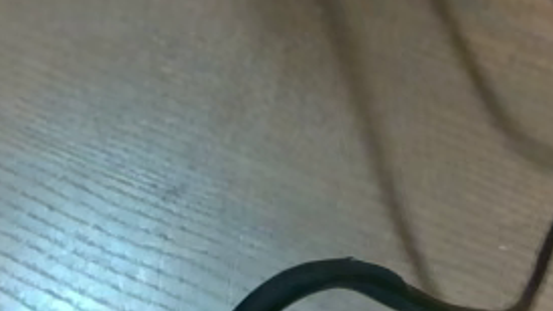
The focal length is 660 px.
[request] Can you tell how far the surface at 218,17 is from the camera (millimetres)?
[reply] 252 mm
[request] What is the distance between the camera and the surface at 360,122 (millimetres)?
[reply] 262 mm
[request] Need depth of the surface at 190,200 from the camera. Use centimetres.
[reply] 26.0 cm
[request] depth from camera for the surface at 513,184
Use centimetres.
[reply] 27.0 cm
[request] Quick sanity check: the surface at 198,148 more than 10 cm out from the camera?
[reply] yes
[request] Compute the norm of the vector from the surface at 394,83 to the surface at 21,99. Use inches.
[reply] 5.8 in
